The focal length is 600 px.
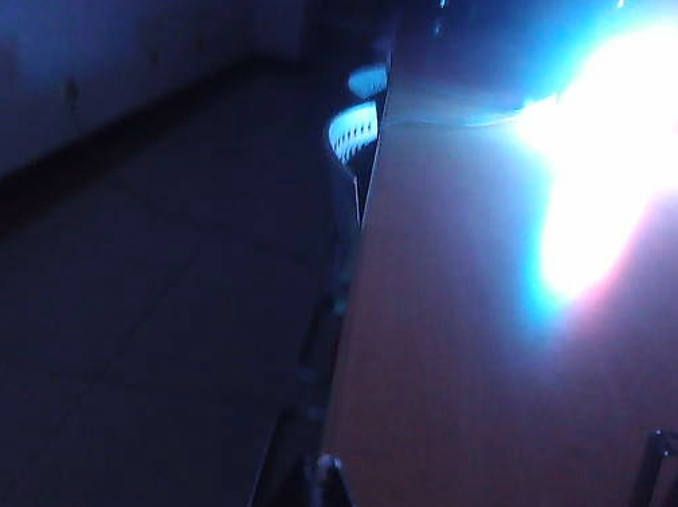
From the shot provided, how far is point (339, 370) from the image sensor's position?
508 mm

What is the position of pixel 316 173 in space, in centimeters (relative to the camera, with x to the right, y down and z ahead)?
(-11.2, -39.4, 298.4)

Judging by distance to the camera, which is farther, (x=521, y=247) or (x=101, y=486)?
(x=101, y=486)

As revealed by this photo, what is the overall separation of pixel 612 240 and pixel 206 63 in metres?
3.24

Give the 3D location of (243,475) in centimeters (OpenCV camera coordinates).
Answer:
(-20.9, 48.9, 137.0)

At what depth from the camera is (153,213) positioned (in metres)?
2.44

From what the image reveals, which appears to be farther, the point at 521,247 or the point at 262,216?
the point at 262,216

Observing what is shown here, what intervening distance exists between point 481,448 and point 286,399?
118.8cm

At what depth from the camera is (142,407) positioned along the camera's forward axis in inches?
59.80

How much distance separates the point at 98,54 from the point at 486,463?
8.717 feet

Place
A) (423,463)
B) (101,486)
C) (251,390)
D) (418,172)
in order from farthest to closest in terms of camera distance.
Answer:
1. (251,390)
2. (101,486)
3. (418,172)
4. (423,463)

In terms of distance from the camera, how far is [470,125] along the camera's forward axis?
1.38m

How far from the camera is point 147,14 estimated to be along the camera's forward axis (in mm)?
2918

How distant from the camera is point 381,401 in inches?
18.88

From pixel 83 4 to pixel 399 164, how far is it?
1983 mm

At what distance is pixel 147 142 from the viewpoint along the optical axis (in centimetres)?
311.9

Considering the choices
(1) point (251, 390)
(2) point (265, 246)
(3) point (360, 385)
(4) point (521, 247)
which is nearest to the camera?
(3) point (360, 385)

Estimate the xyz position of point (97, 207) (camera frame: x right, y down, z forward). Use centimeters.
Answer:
(-94.7, -18.3, 244.2)

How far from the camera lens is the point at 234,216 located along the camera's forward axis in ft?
8.12

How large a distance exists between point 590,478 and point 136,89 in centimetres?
296.8

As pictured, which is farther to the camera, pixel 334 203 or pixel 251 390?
pixel 251 390

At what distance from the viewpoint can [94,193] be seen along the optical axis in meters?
2.55

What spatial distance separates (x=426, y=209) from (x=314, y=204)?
1.81m
